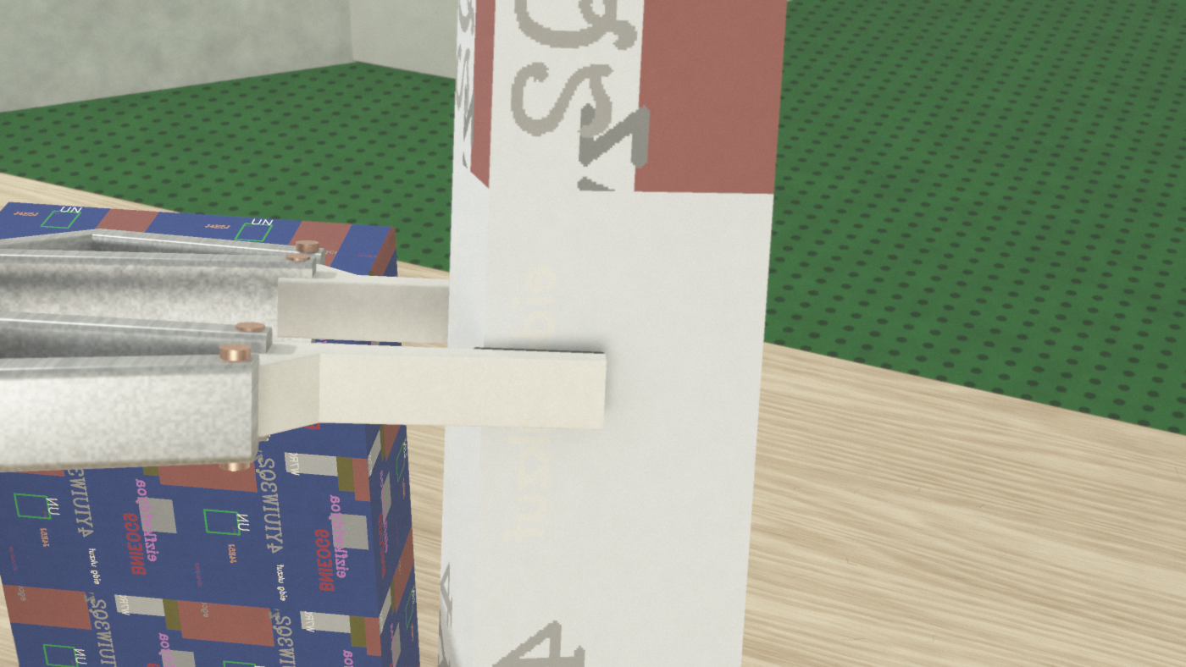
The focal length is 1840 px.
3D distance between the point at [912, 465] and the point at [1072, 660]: 0.116 meters
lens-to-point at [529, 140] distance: 0.285 meters
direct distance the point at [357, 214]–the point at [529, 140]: 2.386 meters
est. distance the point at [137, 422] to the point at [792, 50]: 2.992 meters
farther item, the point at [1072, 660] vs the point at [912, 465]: The point at [912, 465]
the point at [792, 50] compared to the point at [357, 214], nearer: The point at [357, 214]
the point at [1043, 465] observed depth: 0.699 meters
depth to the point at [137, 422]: 0.262 meters
